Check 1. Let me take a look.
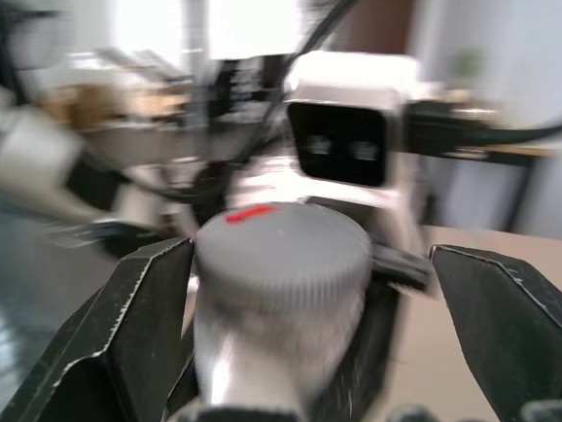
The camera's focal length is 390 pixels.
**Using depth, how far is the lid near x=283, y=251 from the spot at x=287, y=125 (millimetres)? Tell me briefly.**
About 53 millimetres.

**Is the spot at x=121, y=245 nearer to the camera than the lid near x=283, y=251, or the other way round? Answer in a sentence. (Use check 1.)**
That would be the lid near x=283, y=251.

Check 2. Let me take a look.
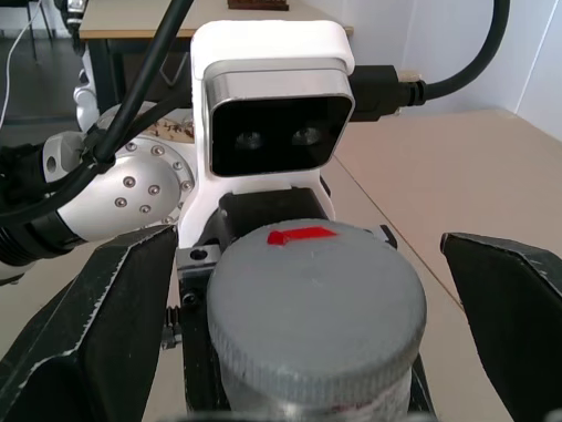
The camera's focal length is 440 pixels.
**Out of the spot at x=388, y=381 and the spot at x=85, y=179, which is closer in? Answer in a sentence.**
The spot at x=388, y=381 is closer.

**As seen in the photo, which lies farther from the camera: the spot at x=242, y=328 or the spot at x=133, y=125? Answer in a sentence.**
The spot at x=133, y=125 is farther.

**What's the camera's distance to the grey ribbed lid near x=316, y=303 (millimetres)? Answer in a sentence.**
That's 87 millimetres.

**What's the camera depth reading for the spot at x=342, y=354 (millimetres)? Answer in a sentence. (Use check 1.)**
It's roughly 103 millimetres from the lens.

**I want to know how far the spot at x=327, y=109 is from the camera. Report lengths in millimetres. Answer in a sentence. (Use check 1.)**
The camera is 121 millimetres from the spot at x=327, y=109.

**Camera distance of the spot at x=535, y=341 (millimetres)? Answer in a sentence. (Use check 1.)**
The depth is 65 millimetres.

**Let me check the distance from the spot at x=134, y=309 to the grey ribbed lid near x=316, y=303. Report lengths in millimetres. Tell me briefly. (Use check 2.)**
~34 millimetres

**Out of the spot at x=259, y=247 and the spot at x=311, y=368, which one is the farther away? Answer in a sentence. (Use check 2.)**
That's the spot at x=259, y=247.

